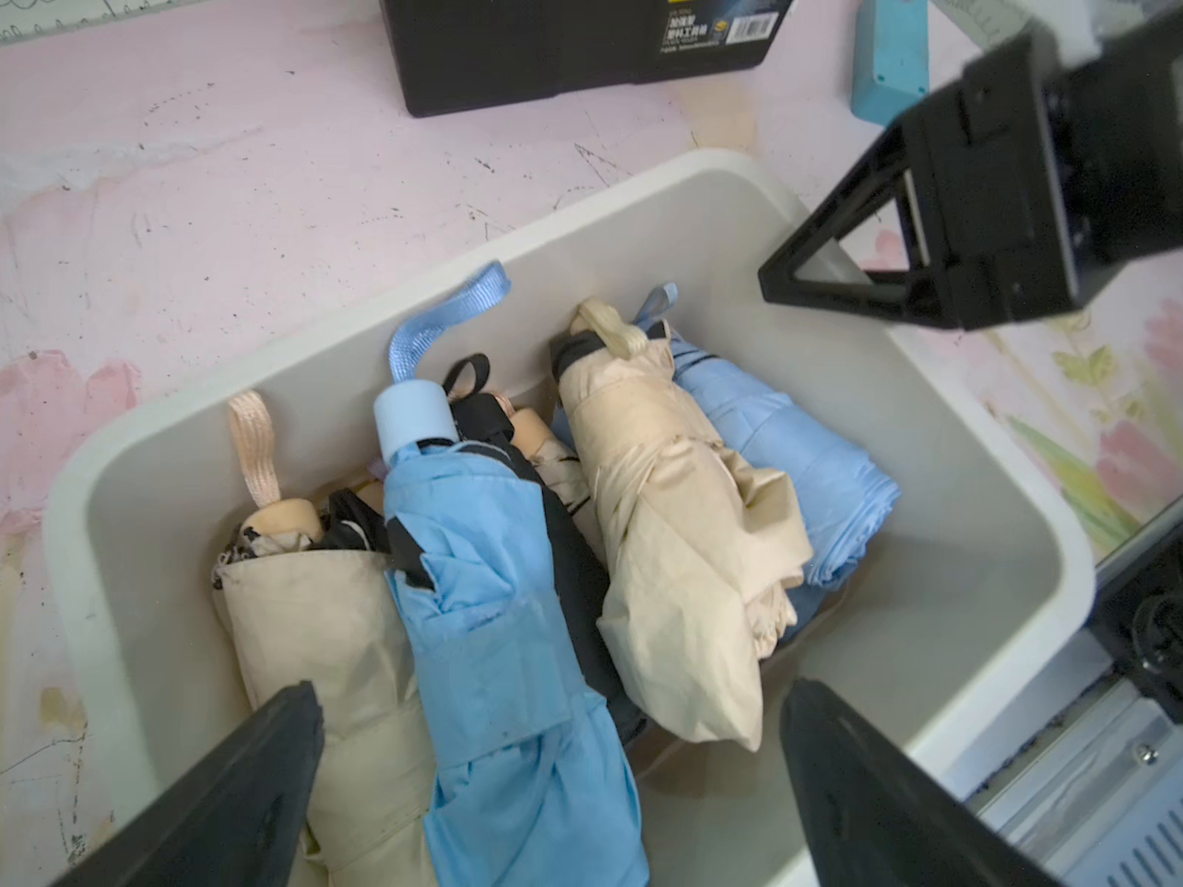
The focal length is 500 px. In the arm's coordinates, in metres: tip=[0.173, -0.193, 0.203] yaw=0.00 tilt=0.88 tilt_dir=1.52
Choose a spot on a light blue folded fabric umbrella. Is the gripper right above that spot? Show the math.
Light blue folded fabric umbrella: pixel (481, 613)
Where the gripper would land: (542, 696)
Offset right in the picture ~ -0.018 m
Offset up in the picture ~ 0.021 m
Picture right, in the arm's axes = (cos(yaw), sin(yaw)) = (cos(0.00), sin(0.00)) = (1.000, 0.000)
Picture up, in the arm's axes = (-sin(yaw), cos(yaw)) = (0.000, 1.000)
Move = offset right * picture right + offset up * picture up = -0.018 * (1.000, 0.000) + 0.021 * (0.000, 1.000) = (-0.018, 0.021) m
Target = tip + move = (0.173, -0.193) + (-0.018, 0.021) = (0.155, -0.172) m
Distance to move = sqrt((-0.018)**2 + 0.021**2) = 0.028 m
Lined up (within 0.02 m)? 0.028 >= 0.02, so no
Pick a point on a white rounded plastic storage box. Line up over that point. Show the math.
White rounded plastic storage box: pixel (104, 490)
Where the gripper would land: (542, 696)
Offset right in the picture ~ -0.138 m
Offset up in the picture ~ 0.055 m
Picture right, in the arm's axes = (cos(yaw), sin(yaw)) = (cos(0.00), sin(0.00)) = (1.000, 0.000)
Picture up, in the arm's axes = (-sin(yaw), cos(yaw)) = (0.000, 1.000)
Move = offset right * picture right + offset up * picture up = -0.138 * (1.000, 0.000) + 0.055 * (0.000, 1.000) = (-0.138, 0.055) m
Target = tip + move = (0.173, -0.193) + (-0.138, 0.055) = (0.035, -0.138) m
Distance to move = sqrt((-0.138)**2 + 0.055**2) = 0.149 m
Lined up before the move (within 0.02 m)? 0.149 >= 0.02, so no
